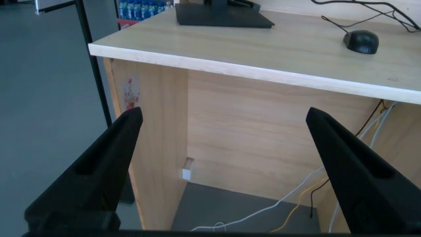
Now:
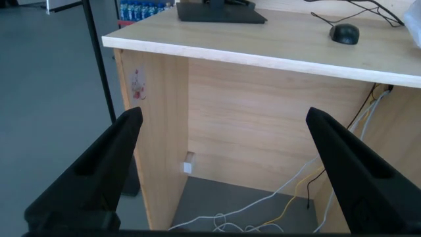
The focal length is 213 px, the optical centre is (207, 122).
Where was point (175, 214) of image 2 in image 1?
[173, 222]
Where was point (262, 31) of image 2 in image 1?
[268, 38]
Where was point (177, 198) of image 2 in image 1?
[176, 206]
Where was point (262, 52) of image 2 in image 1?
[270, 64]
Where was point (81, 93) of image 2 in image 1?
[79, 93]
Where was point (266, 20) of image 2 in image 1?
[273, 24]
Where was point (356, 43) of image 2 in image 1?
[375, 52]
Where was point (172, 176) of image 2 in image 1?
[170, 185]
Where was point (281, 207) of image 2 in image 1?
[283, 215]
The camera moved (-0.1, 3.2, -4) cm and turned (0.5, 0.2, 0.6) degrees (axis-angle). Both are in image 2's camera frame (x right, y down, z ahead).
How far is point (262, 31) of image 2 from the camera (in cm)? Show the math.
Same point in image 1: (268, 38)
Lens distortion: small
With the camera's turn undone = (268, 38) rotated by (-0.5, -0.2, -0.6) degrees = (266, 40)
Parallax in y = 40 - 31 = 9 px, too small to triangulate
Depth ≈ 42.3 cm
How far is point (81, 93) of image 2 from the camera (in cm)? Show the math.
Same point in image 1: (79, 93)
Lens distortion: small
With the camera's turn undone = (79, 93) rotated by (-0.5, -0.2, -0.6) degrees = (78, 96)
Parallax in x = 78 - 81 = -3 px, too small to triangulate
Depth ≈ 174.4 cm
